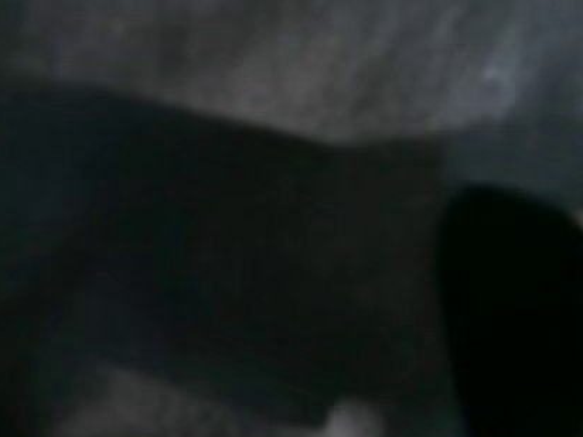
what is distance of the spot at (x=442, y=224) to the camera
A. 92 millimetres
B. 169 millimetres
A
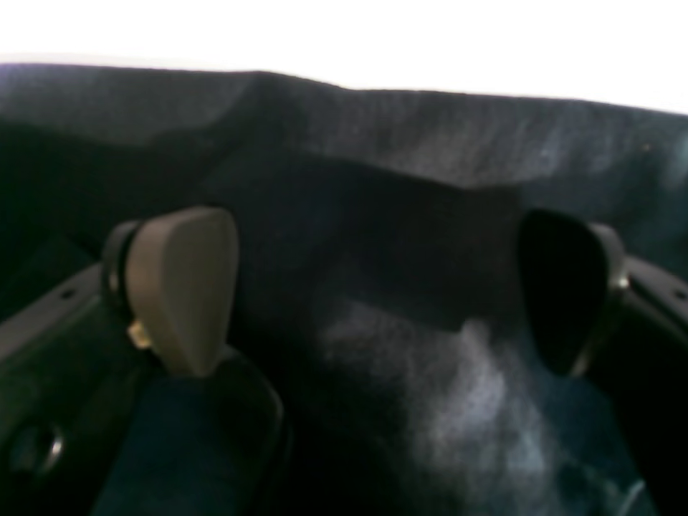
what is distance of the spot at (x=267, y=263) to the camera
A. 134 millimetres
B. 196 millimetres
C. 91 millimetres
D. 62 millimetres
C
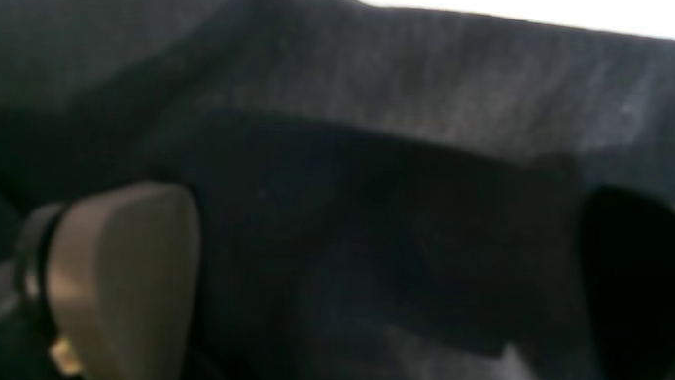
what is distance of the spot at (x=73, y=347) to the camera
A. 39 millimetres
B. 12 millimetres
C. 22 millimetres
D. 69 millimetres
D
